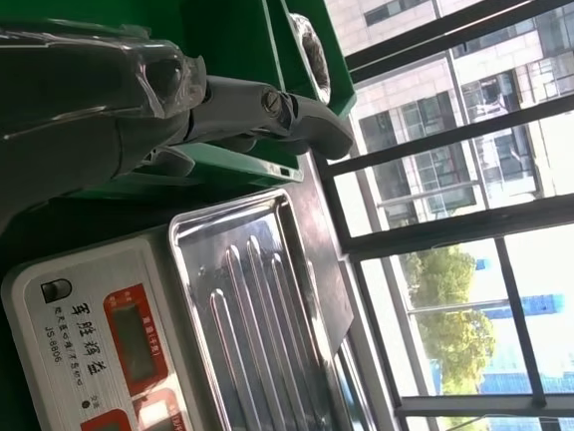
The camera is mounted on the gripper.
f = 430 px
<question>Are the camera and pixel 189,403 separated by more than 40 centimetres? Answer yes or no.</question>
<answer>no</answer>
<question>Is pixel 285,226 farther from the camera than pixel 108,331? Answer yes or no.</question>
<answer>yes</answer>
<question>Straight-line distance, pixel 189,403 to pixel 72,267?</question>
<answer>12.1 centimetres</answer>
<question>For pixel 60,359 and pixel 490,391, which is farther from the camera?</question>
<answer>pixel 490,391</answer>
<question>Pixel 72,267 — depth?</question>
<answer>25.8 centimetres</answer>
